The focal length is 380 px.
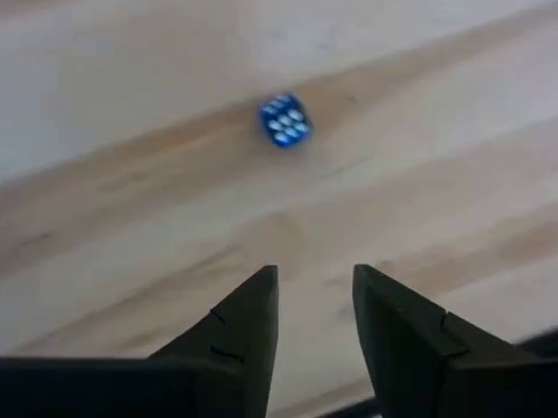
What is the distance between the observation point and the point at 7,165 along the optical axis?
13.0 cm

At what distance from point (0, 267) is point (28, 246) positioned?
15mm

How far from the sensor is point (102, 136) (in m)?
0.130

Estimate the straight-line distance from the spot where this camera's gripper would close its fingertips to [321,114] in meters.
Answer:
0.063

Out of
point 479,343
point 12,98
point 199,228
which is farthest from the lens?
point 199,228

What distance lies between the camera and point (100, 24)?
0.115 m

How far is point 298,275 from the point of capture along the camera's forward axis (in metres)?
0.172

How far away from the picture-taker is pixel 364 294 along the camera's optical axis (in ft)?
0.309

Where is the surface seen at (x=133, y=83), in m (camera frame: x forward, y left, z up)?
(0.124, 0.048, 0.041)

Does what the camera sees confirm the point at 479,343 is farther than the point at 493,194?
No

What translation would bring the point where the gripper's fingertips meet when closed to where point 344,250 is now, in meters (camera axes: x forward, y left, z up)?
(0.061, -0.018, 0.001)

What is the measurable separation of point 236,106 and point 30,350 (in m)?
0.143

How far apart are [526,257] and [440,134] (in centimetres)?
9.4

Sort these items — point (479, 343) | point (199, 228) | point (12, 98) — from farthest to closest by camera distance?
point (199, 228) → point (12, 98) → point (479, 343)

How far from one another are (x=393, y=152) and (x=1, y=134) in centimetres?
14.0

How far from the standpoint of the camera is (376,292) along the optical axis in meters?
0.087

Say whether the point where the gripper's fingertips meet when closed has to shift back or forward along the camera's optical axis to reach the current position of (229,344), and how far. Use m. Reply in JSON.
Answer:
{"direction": "back", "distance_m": 0.047}

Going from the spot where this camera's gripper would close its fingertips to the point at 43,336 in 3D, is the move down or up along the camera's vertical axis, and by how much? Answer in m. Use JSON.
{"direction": "down", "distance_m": 0.036}

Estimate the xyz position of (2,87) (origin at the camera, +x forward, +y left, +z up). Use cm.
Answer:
(11.9, 8.7, 3.8)

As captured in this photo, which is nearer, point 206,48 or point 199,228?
point 206,48

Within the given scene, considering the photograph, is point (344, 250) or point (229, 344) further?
point (344, 250)

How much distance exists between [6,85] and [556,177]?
22.1 centimetres

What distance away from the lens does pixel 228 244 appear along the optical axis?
0.521 feet

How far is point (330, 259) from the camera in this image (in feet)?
0.561

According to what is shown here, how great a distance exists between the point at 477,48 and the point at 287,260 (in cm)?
11.2

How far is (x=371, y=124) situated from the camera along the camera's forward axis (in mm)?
144

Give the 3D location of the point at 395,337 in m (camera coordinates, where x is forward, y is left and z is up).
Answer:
(0.076, -0.024, -0.026)
